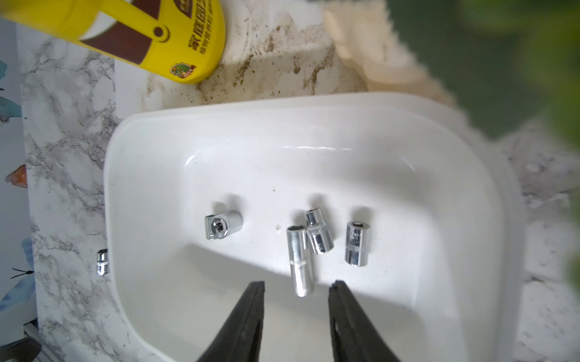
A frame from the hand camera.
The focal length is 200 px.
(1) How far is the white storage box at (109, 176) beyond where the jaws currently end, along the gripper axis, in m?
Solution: 0.078 m
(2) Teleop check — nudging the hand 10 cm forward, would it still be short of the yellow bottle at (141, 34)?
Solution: nope
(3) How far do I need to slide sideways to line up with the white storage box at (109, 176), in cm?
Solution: left by 14.1 cm
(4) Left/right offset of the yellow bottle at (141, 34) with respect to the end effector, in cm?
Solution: left by 8.6 cm
